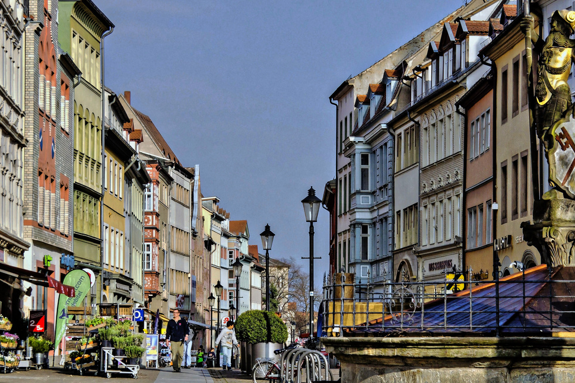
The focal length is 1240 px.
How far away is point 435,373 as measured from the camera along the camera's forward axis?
965cm

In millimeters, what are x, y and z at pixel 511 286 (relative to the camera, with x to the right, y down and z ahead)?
(2096, 886, 11532)

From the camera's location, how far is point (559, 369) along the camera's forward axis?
31.0ft

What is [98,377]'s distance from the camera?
109 ft

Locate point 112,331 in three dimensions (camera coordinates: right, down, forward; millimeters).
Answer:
(-4836, 3878, 34170)

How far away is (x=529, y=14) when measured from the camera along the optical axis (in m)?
13.3

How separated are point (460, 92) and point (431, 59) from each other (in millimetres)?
6574

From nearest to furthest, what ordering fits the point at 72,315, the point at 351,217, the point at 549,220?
the point at 549,220
the point at 72,315
the point at 351,217

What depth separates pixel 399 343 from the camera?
31.7ft

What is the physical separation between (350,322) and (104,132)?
177ft

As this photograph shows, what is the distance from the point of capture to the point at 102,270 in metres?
62.2

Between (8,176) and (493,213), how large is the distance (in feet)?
59.1

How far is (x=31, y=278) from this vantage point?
3671 centimetres

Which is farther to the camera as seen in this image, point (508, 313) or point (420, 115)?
point (420, 115)

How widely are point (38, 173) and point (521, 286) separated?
122 feet

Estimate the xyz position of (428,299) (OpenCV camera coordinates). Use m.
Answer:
(1.55, 1.19, 13.56)

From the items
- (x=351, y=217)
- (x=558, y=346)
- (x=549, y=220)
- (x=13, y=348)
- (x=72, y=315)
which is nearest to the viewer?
(x=558, y=346)

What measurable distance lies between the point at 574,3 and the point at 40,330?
1940 centimetres

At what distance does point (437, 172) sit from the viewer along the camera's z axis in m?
56.9

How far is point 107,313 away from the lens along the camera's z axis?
45.6 meters

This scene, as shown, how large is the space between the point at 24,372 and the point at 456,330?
27237 mm

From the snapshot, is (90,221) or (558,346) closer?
(558,346)

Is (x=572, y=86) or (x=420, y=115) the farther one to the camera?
(x=420, y=115)
